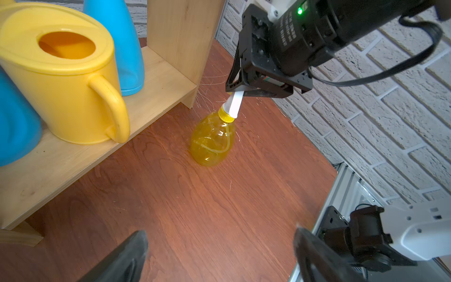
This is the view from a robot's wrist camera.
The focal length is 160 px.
For the tool to point directly at the yellow watering can, does it move up or down in the camera picture?
Up.
gripper pushed 50 millimetres where it points... still short of the yellow watering can?
Yes.
Is the yellow watering can sitting left or right of the fingertips?
Left.
Compute the depth of the yellow bottle located at x=213, y=134 in camera coordinates. In mm, please. Roughly is fine. Spell it out.
Three hundred three millimetres.
gripper to the yellow bottle located at x=213, y=134: go left or go right?
Left.
